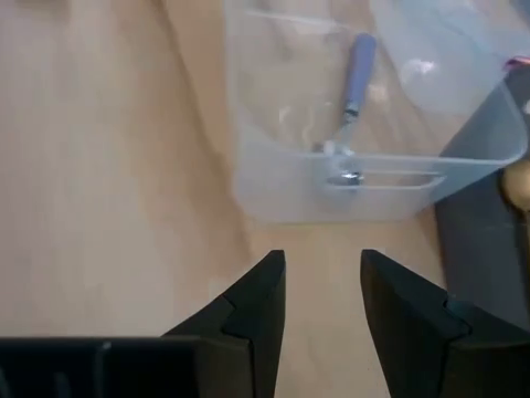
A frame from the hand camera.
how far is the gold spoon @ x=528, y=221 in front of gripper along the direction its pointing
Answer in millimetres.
about 134 mm
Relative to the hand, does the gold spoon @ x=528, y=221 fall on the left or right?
right
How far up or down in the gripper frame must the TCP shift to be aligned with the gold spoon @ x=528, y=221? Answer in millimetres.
46 mm down
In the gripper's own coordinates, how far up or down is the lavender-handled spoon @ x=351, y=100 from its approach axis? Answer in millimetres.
33 mm up
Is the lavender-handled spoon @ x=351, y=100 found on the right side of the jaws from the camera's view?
yep
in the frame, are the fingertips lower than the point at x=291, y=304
nope
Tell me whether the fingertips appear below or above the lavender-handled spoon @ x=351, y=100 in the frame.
below
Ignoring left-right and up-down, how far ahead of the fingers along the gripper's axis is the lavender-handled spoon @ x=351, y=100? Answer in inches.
about 6.7 in
